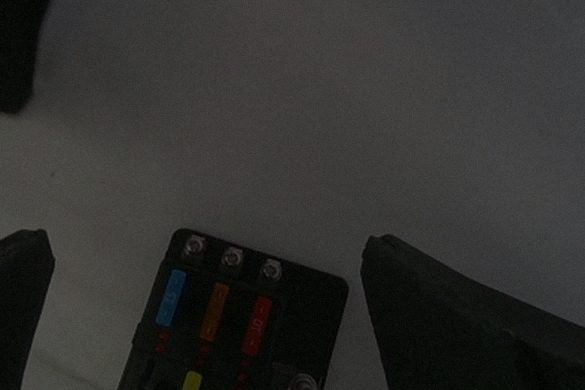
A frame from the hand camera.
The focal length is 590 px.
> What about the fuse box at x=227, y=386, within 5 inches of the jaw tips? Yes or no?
yes
